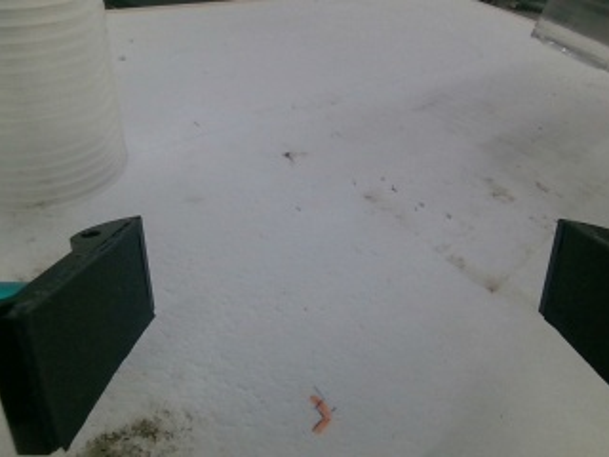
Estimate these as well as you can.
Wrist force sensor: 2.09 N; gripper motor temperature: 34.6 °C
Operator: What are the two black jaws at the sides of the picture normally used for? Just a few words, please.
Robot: Gripping and holding objects
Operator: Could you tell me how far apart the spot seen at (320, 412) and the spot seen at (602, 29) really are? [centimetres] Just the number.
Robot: 22.8
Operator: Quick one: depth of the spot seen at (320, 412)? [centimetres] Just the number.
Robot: 12.3
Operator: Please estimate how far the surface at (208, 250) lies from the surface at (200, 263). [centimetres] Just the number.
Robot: 0.7
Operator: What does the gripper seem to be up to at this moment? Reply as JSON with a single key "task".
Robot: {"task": "hovering with open, empty jaws over a dirty white surface, possibly about to pick something up"}
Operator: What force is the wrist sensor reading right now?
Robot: The wrist force sensor is reading 2.09 N.
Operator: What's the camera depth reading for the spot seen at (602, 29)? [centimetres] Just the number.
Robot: 20.5
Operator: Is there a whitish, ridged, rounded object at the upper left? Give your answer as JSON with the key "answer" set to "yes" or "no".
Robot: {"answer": "yes"}
